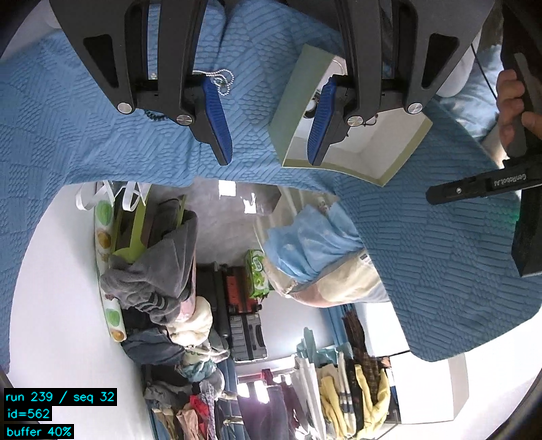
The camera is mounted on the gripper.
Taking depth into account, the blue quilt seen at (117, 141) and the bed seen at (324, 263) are 63.8 centimeters apart.
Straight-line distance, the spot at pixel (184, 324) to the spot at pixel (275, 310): 142.8 centimeters.
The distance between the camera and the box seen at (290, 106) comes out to 27.2 centimeters.
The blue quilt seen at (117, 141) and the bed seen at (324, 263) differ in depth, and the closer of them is the blue quilt.
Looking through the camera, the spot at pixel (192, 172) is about 39.4 centimeters away.
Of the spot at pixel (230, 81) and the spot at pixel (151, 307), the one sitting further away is the spot at pixel (151, 307).
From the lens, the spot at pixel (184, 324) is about 94.1 centimeters away.
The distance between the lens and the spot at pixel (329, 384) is 106.0 centimeters.
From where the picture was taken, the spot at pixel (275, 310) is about 218.2 centimeters away.
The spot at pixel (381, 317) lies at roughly 191.5 centimeters from the camera.
